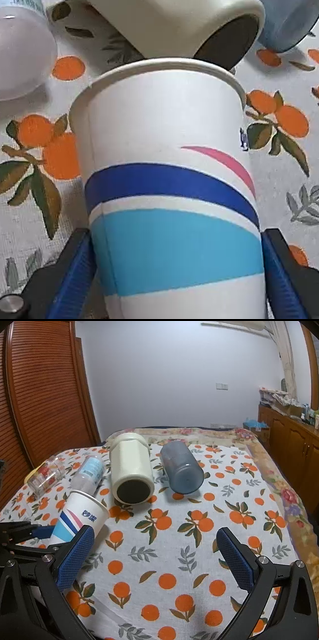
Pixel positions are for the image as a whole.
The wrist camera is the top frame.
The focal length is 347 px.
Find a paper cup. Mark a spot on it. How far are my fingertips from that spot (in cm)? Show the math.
Where the fingertips would meet: at (177, 238), depth ≈ 13.1 cm
Paper cup: at (173, 201), depth ≈ 9.1 cm
Ahead = object depth - fingertip depth = 9.1 - 13.1 = -4.0 cm
Right of the fingertips ≈ -0.1 cm
Down from the fingertips ≈ -2.1 cm
Distance = √(ahead² + right² + down²) = √((-4.0)² + (-0.1)² + (-2.1)²) = 4.5 cm
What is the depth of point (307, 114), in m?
0.221
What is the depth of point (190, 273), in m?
0.085
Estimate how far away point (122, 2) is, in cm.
17.6
